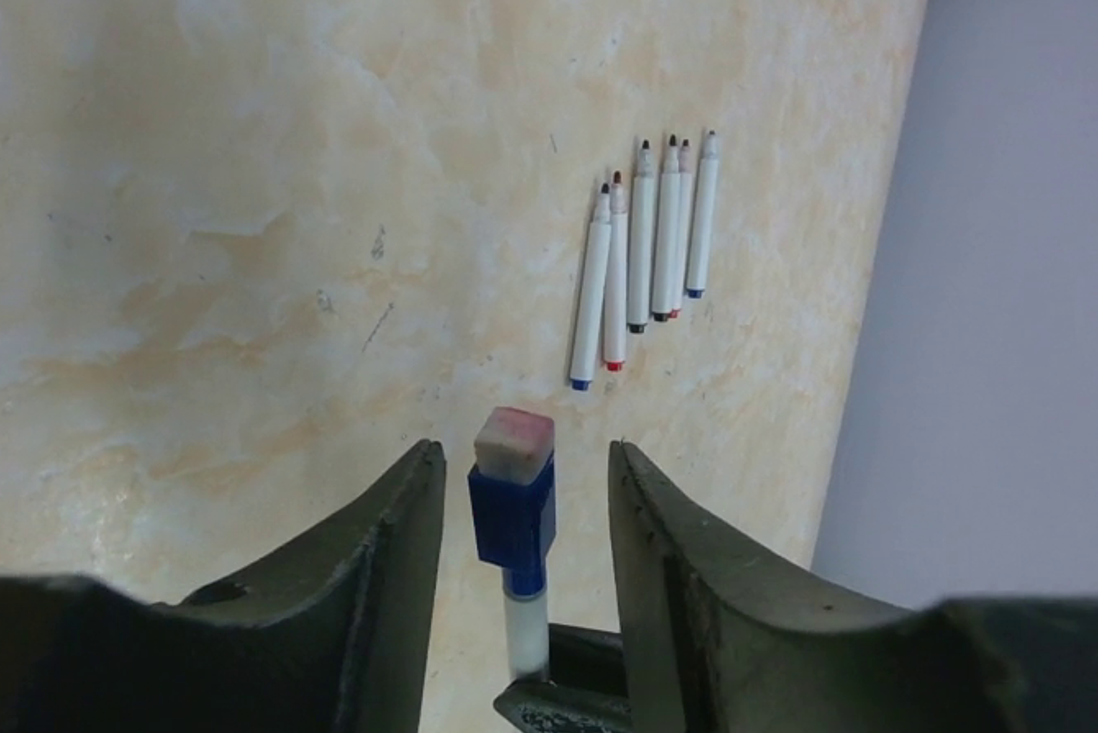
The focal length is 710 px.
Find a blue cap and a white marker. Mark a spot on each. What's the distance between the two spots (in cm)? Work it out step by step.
Blue cap: pixel (510, 507), depth ~ 12.3 cm
White marker: pixel (698, 264), depth ~ 37.1 cm
Gap in the image plane ~ 12.2 cm
Depth gap = 37.1 - 12.3 = 24.8 cm
Total distance = sqrt(gap in the image plane**2 + depth gap**2) = sqrt(12.2**2 + 24.8**2) = 27.6 cm
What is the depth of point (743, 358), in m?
0.459
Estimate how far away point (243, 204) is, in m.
0.179
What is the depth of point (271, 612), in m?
0.062
